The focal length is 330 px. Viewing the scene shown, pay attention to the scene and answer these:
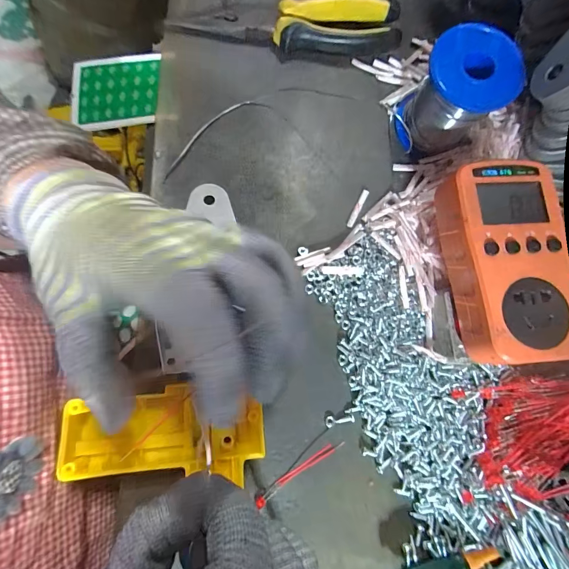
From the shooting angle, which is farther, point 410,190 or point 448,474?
point 410,190

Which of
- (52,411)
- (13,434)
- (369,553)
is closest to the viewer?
(13,434)

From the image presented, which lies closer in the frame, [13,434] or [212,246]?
[212,246]

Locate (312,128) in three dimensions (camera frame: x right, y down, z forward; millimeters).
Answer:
(22, -124, 263)

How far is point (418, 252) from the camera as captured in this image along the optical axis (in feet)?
0.79

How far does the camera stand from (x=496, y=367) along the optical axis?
9.22 inches

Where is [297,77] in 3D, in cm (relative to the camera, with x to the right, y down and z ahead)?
(1.1, -16.8, 26.8)

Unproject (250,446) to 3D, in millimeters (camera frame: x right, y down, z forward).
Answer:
(-21, 98, 200)

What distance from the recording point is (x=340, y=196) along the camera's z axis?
258 millimetres

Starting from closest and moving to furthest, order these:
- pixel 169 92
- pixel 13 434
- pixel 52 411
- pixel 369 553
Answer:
pixel 13 434 < pixel 52 411 < pixel 369 553 < pixel 169 92

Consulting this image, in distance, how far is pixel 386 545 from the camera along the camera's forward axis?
0.22m

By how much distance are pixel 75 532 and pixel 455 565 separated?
23.7cm

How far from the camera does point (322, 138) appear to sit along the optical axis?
0.26 m

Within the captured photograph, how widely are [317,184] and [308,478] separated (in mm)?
213

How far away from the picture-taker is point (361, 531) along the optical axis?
224mm

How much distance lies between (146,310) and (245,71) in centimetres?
23.0

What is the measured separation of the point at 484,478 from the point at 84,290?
26.8 cm

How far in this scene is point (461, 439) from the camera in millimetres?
231

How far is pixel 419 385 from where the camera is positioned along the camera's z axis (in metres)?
0.23

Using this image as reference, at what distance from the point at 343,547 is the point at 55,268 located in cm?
24.2

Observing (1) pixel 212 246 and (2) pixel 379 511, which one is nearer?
(1) pixel 212 246

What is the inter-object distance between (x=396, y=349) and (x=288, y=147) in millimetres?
174

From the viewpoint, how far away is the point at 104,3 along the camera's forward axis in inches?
31.63
